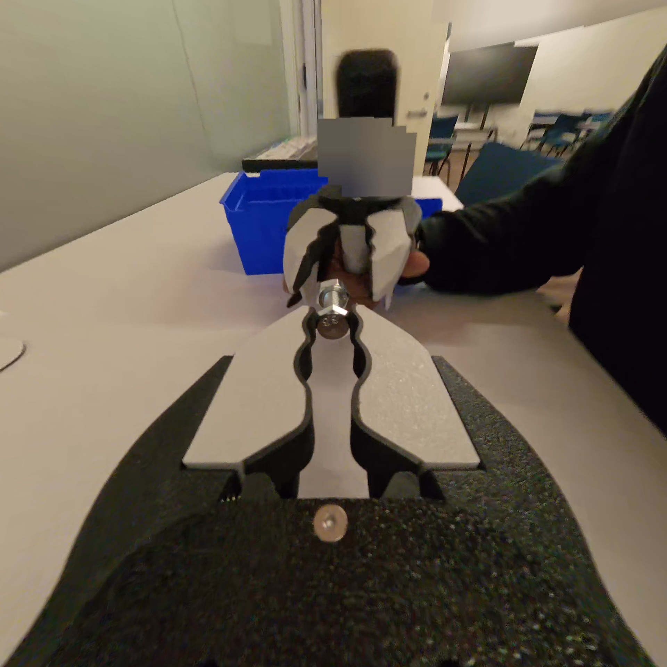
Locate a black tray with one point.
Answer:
(274, 164)

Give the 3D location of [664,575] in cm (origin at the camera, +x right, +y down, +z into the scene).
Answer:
(17.5, 12.8, 14.8)

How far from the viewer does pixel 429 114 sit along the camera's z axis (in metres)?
2.193

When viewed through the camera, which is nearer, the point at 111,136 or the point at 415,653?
the point at 415,653

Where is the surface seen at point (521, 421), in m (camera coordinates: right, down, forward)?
(0.148, 0.069, 0.220)

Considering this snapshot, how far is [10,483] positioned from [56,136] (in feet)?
1.894

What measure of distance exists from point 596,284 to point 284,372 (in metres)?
0.339

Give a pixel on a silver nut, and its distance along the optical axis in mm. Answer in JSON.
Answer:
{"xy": [331, 287], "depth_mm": 146}

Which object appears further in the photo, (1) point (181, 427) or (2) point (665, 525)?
(2) point (665, 525)

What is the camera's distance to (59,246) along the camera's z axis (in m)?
0.490

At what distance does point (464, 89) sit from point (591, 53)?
1.617 m

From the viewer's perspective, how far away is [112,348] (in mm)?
280

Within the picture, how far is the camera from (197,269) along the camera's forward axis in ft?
1.365

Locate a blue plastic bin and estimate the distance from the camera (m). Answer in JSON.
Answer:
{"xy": [260, 231], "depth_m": 0.356}

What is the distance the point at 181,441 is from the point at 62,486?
0.188 meters

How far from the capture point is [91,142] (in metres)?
0.527

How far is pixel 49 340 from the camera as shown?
0.288 metres

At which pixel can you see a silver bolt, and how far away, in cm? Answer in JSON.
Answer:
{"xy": [332, 326], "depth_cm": 13.4}

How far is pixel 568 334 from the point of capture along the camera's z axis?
0.305 m

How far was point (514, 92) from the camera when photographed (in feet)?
14.584

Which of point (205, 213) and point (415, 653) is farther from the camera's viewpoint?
point (205, 213)

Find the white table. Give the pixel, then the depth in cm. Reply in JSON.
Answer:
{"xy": [144, 288], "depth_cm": 37.1}
